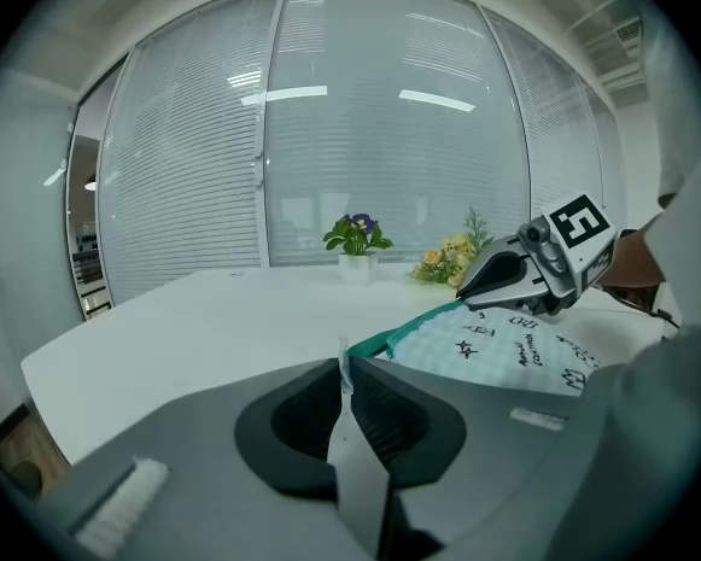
Which is at a greater distance from the camera, the surface at (192, 340) or the surface at (372, 414)?
[a] the surface at (372, 414) [b] the surface at (192, 340)
-> b
How much distance separates the camera from the surface at (337, 313)?
[a] 10.6 inches [b] 19.7 inches
-> a
Now find how far the surface at (337, 313) is from the surface at (218, 249).
[a] 30.6 inches [b] 21.7 inches
-> b
I want the one farther from the camera, the surface at (415, 169) or the surface at (256, 350).
[a] the surface at (256, 350) [b] the surface at (415, 169)
-> b
